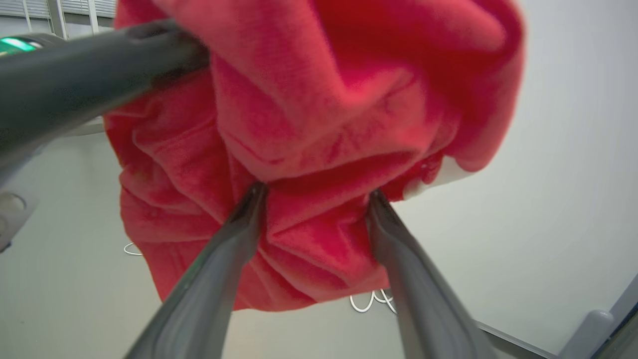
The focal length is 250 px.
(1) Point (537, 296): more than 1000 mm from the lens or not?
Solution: no
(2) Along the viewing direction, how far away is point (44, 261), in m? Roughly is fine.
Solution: Roughly 0.71 m.
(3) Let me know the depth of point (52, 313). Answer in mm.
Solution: Approximately 599 mm.
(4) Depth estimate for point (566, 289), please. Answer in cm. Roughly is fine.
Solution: That's 49 cm.
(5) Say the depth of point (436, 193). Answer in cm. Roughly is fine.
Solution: About 58 cm.
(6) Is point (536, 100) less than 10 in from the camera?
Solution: no
